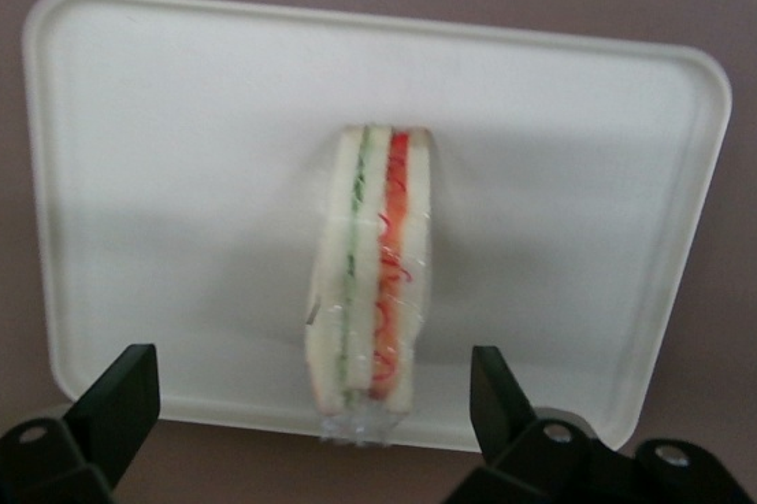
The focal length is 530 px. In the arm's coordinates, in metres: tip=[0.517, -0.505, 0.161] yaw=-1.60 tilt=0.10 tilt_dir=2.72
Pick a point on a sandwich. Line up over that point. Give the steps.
Sandwich: pixel (368, 273)
Spot straight below the gripper: (340, 235)
Offset right in the image ≈ 0.014 m
Offset up in the image ≈ -0.015 m
Image right, in the arm's axes = (cos(yaw), sin(yaw)) = (cos(-1.60), sin(-1.60)) = (-0.029, -1.000)
Image up, in the arm's axes = (-sin(yaw), cos(yaw)) = (1.000, -0.029)
Move = offset right × image right + offset up × image up = 0.014 × (-0.029, -1.000) + (-0.015) × (1.000, -0.029) = (-0.015, -0.014) m
New position = tip + move = (0.517, -0.505) + (-0.015, -0.014) = (0.502, -0.519) m
Distance to move = √((-0.015)² + (-0.014)²) = 0.021 m
Already lined up (within 0.02 m)? 0.021 ≥ 0.02, so no
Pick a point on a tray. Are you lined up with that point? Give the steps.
Tray: pixel (163, 121)
Spot straight below the gripper: (340, 235)
Offset right in the image ≈ -0.103 m
Offset up in the image ≈ 0.050 m
Image right, in the arm's axes = (cos(yaw), sin(yaw)) = (cos(-1.60), sin(-1.60)) = (-0.029, -1.000)
Image up, in the arm's axes = (-sin(yaw), cos(yaw)) = (1.000, -0.029)
Move = offset right × image right + offset up × image up = -0.103 × (-0.029, -1.000) + 0.050 × (1.000, -0.029) = (0.053, 0.102) m
New position = tip + move = (0.517, -0.505) + (0.053, 0.102) = (0.570, -0.403) m
Distance to move = √(0.053² + 0.102²) = 0.115 m
Lined up (within 0.02 m)? 0.115 ≥ 0.02, so no
